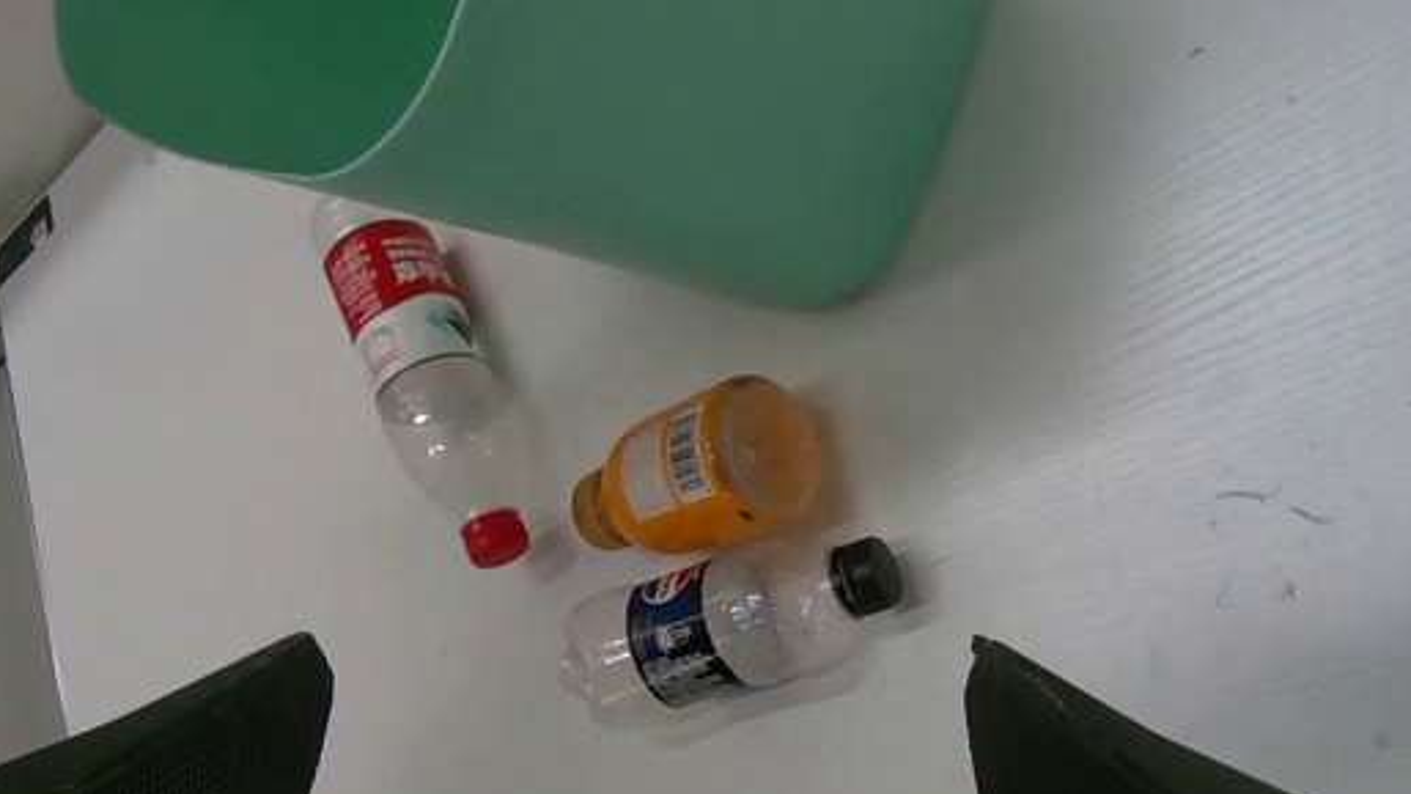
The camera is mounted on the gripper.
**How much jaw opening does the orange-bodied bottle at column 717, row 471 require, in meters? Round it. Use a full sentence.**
The estimated width of the orange-bodied bottle at column 717, row 471 is 0.06 meters.

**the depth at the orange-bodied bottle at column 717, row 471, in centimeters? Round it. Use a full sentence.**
Measured from the camera, the orange-bodied bottle at column 717, row 471 is 42 centimeters away.

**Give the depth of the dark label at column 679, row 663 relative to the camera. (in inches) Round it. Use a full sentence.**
The dark label at column 679, row 663 appears at a camera distance of 18 inches.

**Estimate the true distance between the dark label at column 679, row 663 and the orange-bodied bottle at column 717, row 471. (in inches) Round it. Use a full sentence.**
The dark label at column 679, row 663 and the orange-bodied bottle at column 717, row 471 sit about 3 inches from each other.

